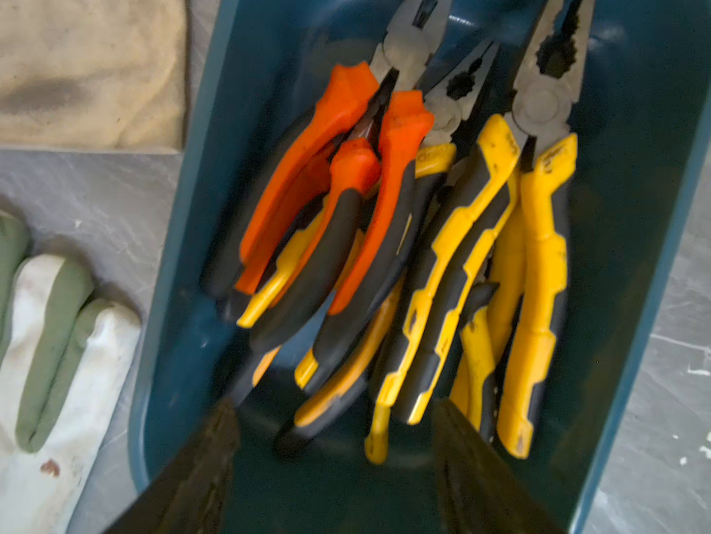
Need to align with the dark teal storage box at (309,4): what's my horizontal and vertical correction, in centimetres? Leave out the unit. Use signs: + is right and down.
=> [-1.0, -10.7]
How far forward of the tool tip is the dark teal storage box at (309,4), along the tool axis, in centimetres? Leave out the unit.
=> 11.5
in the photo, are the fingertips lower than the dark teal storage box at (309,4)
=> yes
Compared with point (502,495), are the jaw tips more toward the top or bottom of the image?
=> top
